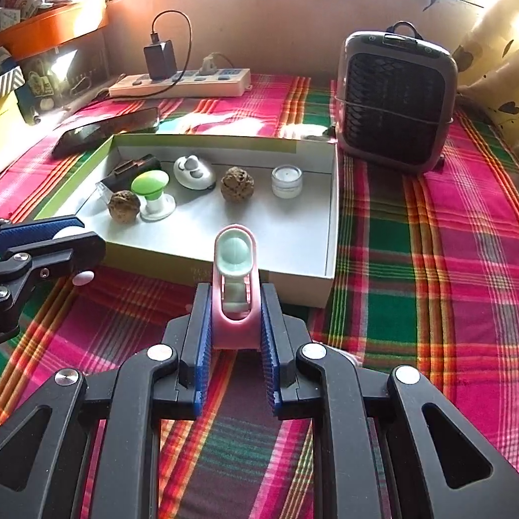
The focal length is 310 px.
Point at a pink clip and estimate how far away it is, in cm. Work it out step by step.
Position in the image: (235, 273)
Endpoints: (212, 287), (259, 287)
Apparent size = 259 − 212 = 47 px
Physical size ≈ 1.8 cm
Distance from the camera = focal length × physical size / apparent size = 310 × 1.8 / 47 = 11.9 cm
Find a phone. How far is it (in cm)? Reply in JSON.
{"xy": [83, 138], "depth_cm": 38.3}
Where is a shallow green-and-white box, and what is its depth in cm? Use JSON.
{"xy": [293, 231], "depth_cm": 23.7}
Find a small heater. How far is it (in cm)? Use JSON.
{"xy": [396, 85], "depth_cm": 22.7}
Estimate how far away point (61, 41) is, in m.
0.467
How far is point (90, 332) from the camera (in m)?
0.188
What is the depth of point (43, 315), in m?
0.199
